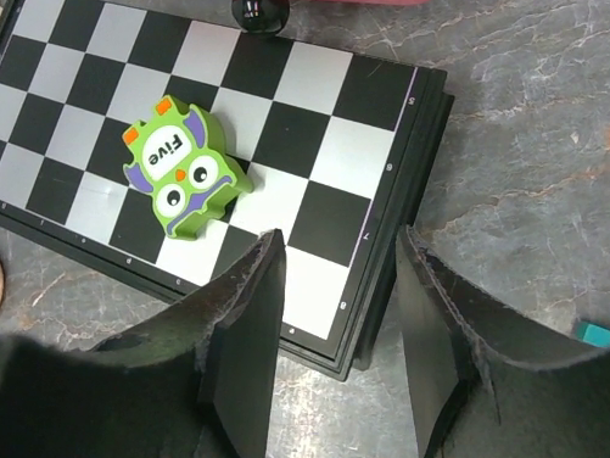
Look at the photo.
With sorted(objs, key=lambda o: o.x), would the green owl toy appear before or after a detection at the image's centre column? -> before
Suppose I mirror this picture across its horizontal axis. Would the green owl toy then appear on the right or left? -> left
